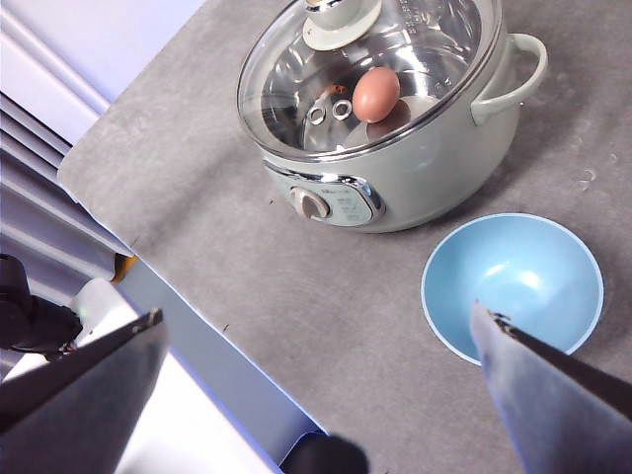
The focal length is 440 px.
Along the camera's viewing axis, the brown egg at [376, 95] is 42 cm out.
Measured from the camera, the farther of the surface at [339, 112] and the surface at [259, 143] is the surface at [339, 112].
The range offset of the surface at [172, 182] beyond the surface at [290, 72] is 17 cm.
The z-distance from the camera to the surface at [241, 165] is 59 cm.
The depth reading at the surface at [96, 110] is 146 cm.
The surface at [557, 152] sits 41 cm from the camera.
